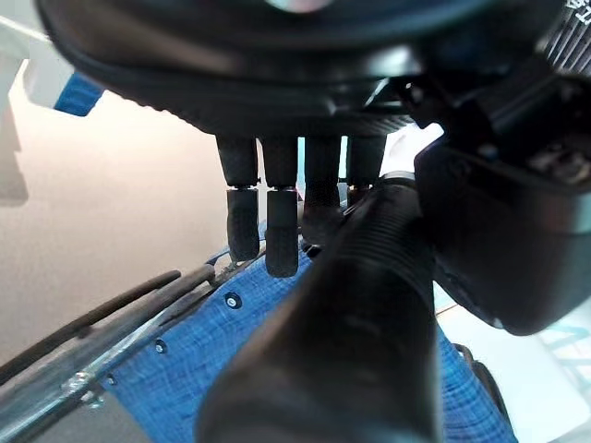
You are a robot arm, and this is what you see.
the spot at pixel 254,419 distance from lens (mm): 49
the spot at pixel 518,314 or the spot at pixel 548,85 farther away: spot at pixel 518,314
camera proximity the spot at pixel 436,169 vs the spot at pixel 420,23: spot at pixel 420,23
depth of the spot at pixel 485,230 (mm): 64
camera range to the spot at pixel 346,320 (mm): 62
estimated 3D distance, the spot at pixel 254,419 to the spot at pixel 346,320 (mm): 26
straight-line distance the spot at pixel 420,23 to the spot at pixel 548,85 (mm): 26
